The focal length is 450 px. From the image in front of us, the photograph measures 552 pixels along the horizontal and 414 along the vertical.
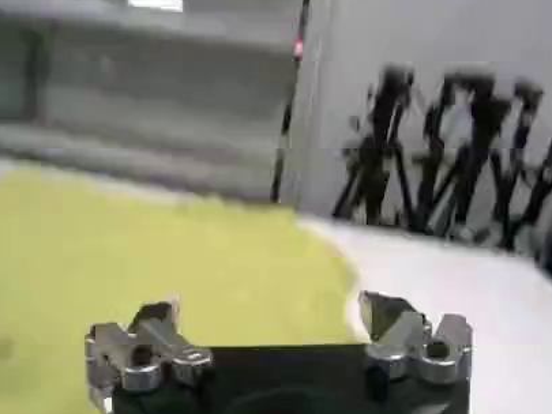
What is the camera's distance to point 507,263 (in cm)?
49.2

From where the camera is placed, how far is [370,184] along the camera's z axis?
3.881ft

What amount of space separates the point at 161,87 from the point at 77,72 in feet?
0.83

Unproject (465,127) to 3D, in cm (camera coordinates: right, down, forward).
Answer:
(51.3, -21.6, 123.7)

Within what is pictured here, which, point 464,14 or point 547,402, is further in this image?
point 464,14

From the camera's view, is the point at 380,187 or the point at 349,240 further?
the point at 380,187

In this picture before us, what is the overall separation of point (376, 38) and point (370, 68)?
0.10 metres

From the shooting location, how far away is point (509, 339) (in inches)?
13.57

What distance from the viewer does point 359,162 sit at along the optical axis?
4.008 feet

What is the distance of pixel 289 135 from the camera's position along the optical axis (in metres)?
1.05

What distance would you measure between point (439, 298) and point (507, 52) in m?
1.44

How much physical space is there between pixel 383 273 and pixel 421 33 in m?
1.34

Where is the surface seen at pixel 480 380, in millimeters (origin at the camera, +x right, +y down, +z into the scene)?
(133, 113, 293)

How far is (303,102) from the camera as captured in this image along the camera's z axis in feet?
3.55

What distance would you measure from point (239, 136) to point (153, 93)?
0.917 ft

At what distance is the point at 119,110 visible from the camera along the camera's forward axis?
1244 millimetres

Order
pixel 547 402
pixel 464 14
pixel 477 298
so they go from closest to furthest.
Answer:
1. pixel 547 402
2. pixel 477 298
3. pixel 464 14

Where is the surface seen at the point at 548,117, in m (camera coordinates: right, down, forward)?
(0.942, -0.308, 1.577)

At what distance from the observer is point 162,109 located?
49.11 inches

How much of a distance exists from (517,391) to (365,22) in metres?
1.45

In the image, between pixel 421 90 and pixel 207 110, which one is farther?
pixel 421 90

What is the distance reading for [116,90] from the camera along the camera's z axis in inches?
49.77

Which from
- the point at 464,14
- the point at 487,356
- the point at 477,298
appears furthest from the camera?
the point at 464,14
